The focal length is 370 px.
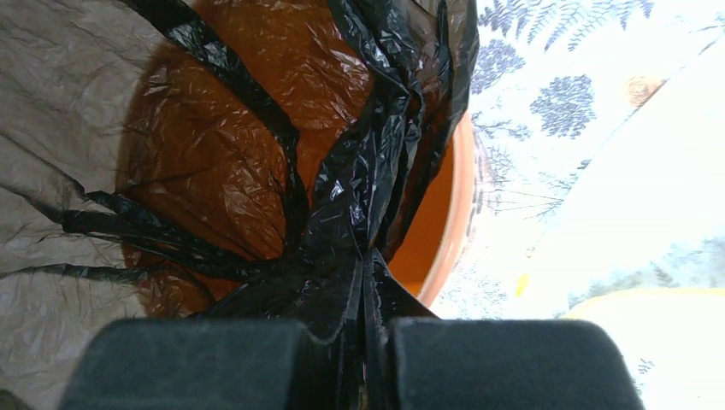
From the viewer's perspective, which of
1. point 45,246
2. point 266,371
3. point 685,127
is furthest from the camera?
point 685,127

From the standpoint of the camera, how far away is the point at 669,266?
311mm

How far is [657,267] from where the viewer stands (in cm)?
31.4

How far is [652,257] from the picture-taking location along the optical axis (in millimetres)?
316

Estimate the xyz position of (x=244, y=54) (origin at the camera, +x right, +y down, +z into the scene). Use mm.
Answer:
(-81, -103, 244)

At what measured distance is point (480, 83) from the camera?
0.388m

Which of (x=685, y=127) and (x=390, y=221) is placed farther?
(x=685, y=127)

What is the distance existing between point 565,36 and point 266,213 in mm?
328

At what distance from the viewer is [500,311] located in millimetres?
369

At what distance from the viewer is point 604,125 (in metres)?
0.337

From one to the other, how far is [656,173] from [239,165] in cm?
34.5

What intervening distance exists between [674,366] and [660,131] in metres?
0.200

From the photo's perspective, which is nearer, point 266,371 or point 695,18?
point 266,371

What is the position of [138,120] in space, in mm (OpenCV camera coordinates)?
(-158, -61, 254)

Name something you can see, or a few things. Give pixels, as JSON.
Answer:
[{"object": "bag", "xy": [350, 222]}]

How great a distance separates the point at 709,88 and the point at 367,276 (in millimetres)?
363

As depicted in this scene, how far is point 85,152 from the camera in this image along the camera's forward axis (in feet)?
0.778

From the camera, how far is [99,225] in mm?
235
